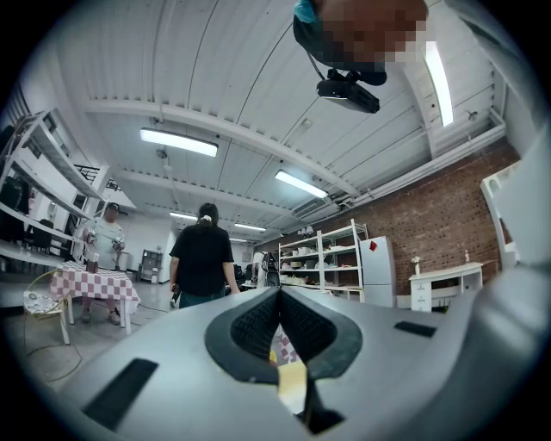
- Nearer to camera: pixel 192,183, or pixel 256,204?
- pixel 192,183
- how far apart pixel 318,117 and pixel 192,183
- 3.02 metres
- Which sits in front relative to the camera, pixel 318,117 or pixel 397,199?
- pixel 318,117
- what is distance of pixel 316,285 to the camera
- 3.21 metres
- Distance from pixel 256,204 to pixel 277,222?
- 1.57 metres
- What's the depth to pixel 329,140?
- 1.80 metres
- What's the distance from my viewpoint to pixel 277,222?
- 5.05 metres
